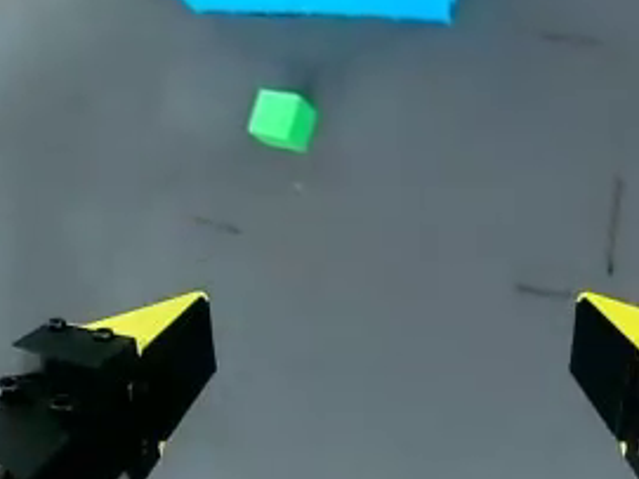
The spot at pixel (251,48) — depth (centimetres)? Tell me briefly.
The camera is 36.1 centimetres from the spot at pixel (251,48).
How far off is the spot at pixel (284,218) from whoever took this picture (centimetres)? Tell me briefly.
The spot at pixel (284,218) sits about 33.3 centimetres away.
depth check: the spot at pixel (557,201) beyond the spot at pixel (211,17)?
No
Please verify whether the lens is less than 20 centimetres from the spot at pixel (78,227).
No
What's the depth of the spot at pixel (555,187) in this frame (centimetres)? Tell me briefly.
About 26.8 centimetres.
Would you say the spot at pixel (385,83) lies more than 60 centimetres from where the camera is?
No
